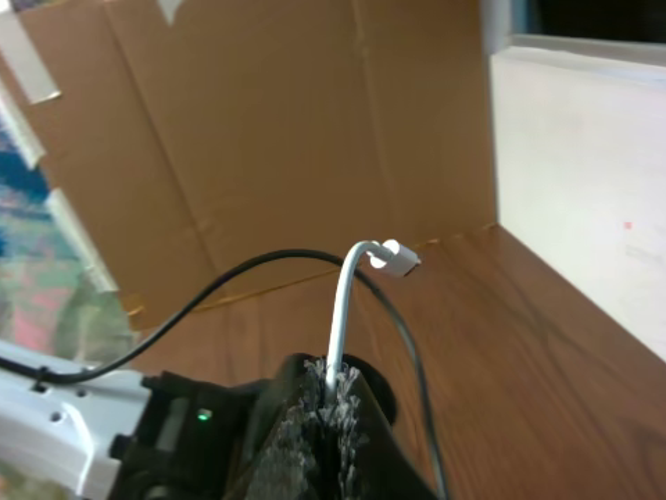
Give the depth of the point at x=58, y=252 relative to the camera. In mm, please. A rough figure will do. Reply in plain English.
The point at x=58, y=252 sits 857 millimeters from the camera.
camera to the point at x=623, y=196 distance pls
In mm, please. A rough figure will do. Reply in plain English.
From the lens, the point at x=623, y=196 is about 590 millimeters away.
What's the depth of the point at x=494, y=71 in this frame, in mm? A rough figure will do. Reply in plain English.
The distance from the camera to the point at x=494, y=71 is 814 millimeters.
